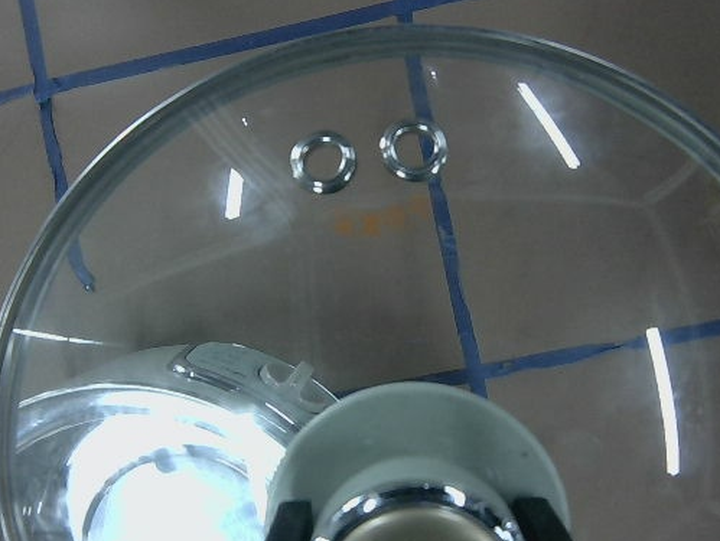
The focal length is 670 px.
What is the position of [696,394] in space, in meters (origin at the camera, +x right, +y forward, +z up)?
(0.210, 0.412, -0.078)

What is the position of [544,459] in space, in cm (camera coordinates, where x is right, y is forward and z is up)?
(4.5, 16.0, -4.6)

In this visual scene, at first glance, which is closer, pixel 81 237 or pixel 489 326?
pixel 81 237

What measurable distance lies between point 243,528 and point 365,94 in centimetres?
26.0

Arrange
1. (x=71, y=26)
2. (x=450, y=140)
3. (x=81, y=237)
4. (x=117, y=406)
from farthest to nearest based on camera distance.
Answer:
(x=71, y=26) > (x=450, y=140) > (x=117, y=406) > (x=81, y=237)

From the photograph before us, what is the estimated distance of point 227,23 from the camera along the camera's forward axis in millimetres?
434

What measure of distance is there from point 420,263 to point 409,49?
22.2cm

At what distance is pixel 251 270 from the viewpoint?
0.42 metres

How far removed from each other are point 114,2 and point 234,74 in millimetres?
277

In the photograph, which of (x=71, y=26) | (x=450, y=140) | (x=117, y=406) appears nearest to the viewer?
(x=117, y=406)

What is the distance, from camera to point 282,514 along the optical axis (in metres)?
0.14

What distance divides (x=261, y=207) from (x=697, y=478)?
1.052ft

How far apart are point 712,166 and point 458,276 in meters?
0.22

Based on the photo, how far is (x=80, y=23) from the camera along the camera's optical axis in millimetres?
441

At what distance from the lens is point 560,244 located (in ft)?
1.37

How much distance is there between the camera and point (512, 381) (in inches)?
16.55

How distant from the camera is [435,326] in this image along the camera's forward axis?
42.4 cm

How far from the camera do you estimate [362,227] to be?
16.80 inches

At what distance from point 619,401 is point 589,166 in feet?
0.48

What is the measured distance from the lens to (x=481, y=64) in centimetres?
21.4

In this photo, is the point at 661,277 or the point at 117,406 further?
the point at 661,277

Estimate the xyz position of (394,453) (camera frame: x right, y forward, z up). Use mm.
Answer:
(8, 157, -43)
